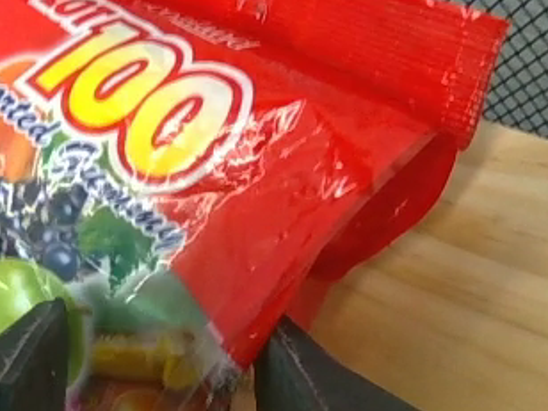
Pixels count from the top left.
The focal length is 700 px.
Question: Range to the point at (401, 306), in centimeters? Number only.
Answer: 17.4

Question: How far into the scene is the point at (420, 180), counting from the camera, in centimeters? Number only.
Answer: 14.7

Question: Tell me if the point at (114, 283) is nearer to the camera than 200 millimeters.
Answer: Yep

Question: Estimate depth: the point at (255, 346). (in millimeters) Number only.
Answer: 123

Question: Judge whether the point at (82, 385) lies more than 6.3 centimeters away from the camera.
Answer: Yep

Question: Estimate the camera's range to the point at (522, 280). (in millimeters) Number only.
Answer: 170

